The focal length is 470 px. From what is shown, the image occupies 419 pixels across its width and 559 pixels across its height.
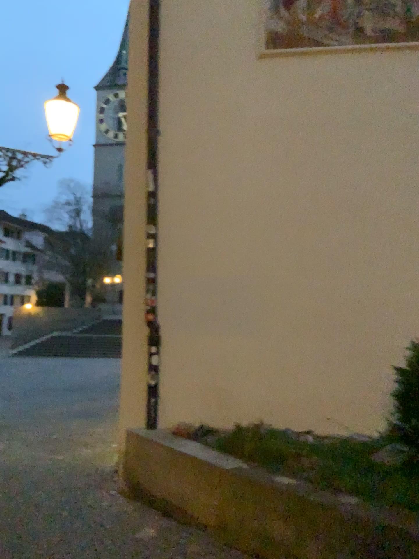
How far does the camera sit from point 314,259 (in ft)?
14.5

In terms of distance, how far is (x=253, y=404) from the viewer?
173 inches

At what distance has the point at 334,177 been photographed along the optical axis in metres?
4.46

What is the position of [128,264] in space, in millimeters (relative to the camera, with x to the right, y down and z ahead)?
(-773, -89, 4527)

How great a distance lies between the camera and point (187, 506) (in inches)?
146

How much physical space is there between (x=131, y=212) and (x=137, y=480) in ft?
8.25

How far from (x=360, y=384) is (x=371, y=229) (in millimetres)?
1436

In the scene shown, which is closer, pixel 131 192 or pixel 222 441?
pixel 222 441

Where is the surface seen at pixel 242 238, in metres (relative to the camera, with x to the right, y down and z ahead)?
(0.33, -0.34, 4.53)

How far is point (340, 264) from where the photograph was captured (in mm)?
4391

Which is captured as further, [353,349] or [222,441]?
[353,349]

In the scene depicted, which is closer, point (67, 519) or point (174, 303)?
point (67, 519)

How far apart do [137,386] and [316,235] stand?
2230mm

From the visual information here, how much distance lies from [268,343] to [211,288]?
0.75 meters

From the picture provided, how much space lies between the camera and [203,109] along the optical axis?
467cm

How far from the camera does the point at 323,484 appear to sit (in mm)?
2930

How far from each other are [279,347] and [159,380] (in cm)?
119

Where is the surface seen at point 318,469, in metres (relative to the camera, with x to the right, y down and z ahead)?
(0.73, 1.31, 3.12)

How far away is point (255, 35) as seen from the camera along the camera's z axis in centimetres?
464

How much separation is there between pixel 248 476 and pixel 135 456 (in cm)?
148

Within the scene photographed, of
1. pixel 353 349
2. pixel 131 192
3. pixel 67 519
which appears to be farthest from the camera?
pixel 131 192

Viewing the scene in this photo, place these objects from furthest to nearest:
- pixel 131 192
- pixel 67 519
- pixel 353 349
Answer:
1. pixel 131 192
2. pixel 353 349
3. pixel 67 519

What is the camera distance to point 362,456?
10.5 feet
